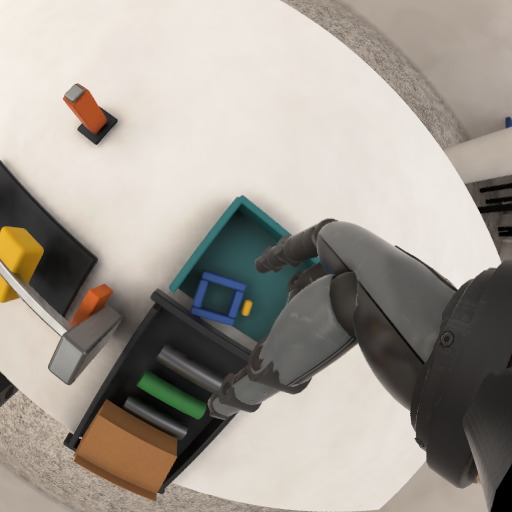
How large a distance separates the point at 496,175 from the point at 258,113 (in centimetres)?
163.6

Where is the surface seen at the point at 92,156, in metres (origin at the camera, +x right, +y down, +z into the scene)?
(-0.238, -0.145, 0.293)

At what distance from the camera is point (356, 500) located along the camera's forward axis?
44.8 centimetres

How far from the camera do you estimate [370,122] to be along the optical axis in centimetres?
40.2

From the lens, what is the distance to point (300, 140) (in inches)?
14.47

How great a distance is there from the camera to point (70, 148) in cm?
28.3

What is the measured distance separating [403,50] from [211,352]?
8.130 feet

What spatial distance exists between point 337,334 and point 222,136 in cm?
33.7

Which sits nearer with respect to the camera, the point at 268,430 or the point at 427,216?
the point at 268,430

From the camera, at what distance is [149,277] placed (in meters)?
0.321

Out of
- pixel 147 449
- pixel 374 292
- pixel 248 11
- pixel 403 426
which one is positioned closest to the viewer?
pixel 374 292

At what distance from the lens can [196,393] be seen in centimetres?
33.1

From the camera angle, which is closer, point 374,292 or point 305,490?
point 374,292

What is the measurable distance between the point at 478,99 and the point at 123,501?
4.075 metres

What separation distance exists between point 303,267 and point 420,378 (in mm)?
323

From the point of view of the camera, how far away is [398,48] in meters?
1.358

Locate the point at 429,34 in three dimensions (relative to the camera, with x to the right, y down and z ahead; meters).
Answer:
(1.327, -1.694, 1.048)

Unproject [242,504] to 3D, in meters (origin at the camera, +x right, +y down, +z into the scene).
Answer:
(-0.096, 1.765, 1.164)

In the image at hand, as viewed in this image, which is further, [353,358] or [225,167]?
[353,358]

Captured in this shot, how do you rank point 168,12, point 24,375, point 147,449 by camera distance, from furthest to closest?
1. point 168,12
2. point 24,375
3. point 147,449

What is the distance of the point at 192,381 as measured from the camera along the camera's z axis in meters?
0.300

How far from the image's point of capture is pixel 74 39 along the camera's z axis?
259 millimetres

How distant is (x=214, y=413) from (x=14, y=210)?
1.294ft
